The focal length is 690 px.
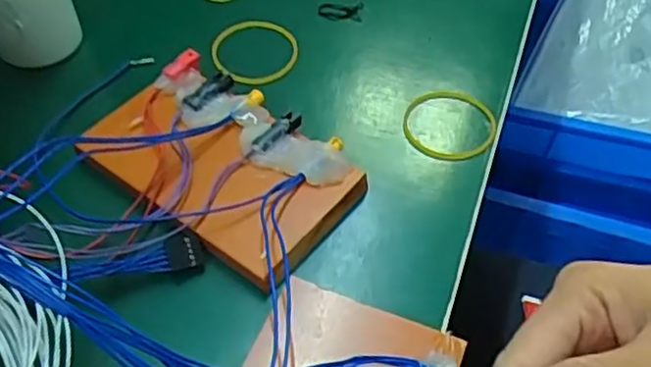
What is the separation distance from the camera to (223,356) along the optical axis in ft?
0.866

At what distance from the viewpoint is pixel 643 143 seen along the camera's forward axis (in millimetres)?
659

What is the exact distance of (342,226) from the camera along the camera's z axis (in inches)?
12.02

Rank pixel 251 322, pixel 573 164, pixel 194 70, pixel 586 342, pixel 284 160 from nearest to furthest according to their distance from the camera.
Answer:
1. pixel 586 342
2. pixel 251 322
3. pixel 284 160
4. pixel 194 70
5. pixel 573 164

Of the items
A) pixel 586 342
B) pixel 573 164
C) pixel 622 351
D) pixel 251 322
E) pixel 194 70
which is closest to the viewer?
pixel 622 351

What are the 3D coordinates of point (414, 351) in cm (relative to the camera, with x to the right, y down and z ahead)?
(3.3, 6.3, 25.9)

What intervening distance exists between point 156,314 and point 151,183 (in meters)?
0.062

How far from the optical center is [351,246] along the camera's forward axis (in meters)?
0.299

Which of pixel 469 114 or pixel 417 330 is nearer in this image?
pixel 417 330

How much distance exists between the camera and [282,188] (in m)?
0.300

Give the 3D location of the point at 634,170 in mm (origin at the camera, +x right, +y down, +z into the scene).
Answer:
(312, -13, 696)

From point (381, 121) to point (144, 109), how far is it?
69.1 centimetres

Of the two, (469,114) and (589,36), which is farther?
(589,36)

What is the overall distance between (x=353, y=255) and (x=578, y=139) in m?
0.460

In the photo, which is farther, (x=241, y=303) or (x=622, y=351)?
(x=241, y=303)

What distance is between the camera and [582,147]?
692mm

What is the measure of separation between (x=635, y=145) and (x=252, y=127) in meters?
0.474

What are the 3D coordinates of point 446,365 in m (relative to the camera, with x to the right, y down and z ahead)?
(0.044, 0.066, 0.251)

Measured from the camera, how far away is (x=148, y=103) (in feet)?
1.102

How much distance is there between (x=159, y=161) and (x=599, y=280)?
0.192 m

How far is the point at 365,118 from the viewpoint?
3.162 feet

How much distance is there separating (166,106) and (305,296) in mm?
128

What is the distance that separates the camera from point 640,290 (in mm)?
251
